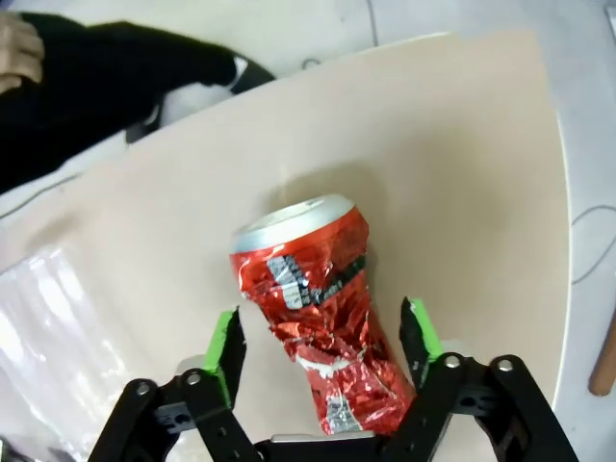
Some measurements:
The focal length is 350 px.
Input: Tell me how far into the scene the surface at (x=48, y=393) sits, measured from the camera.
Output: 27.2 cm
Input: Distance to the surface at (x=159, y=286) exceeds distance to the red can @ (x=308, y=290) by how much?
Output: 6.7 cm
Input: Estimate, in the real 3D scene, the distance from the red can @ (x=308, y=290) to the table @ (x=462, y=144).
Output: 9.1 cm
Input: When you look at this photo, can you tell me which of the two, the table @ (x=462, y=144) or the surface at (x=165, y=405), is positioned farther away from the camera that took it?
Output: The table @ (x=462, y=144)
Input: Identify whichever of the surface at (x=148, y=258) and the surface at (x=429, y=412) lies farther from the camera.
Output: The surface at (x=148, y=258)
